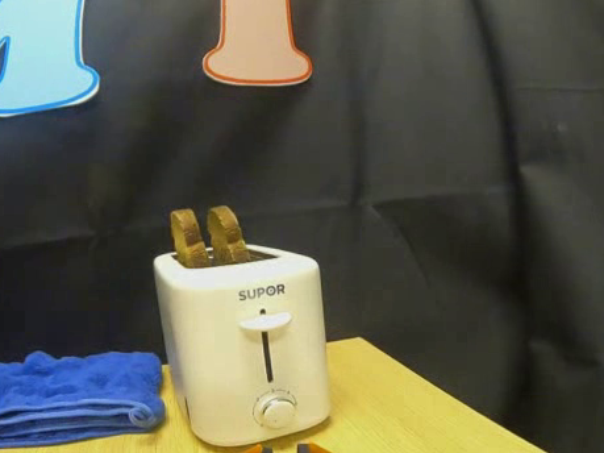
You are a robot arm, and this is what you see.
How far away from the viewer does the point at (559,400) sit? The camera is 419mm from the point at (559,400).
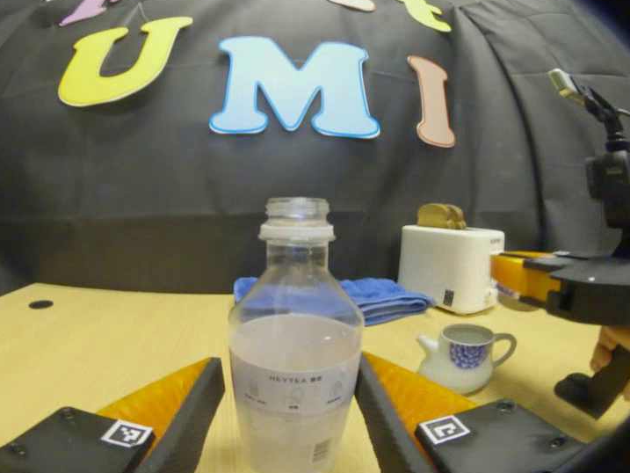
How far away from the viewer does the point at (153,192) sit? The camera is 484mm from the point at (153,192).
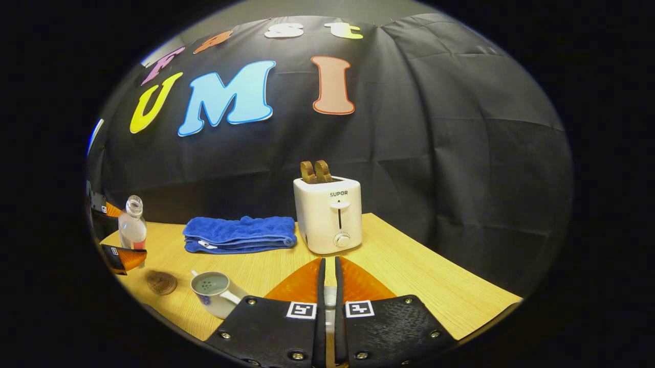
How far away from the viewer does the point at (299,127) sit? The camera is 491mm from the point at (299,127).
